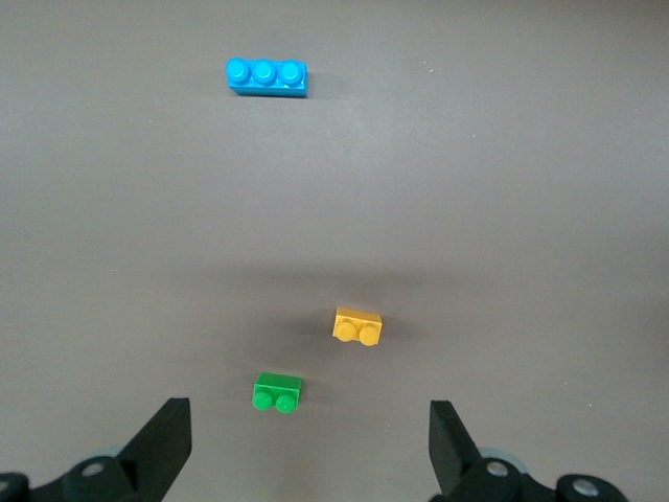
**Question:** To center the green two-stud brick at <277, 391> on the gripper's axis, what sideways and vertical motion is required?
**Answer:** 2.9 inches to the left, then 6.2 inches down.

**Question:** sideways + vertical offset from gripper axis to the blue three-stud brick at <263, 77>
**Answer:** 3.1 inches to the left, then 9.6 inches up.

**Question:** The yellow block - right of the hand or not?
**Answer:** Yes.

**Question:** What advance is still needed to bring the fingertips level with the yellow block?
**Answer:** 14.6 inches.

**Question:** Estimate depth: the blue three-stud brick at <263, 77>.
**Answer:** 18.9 inches.

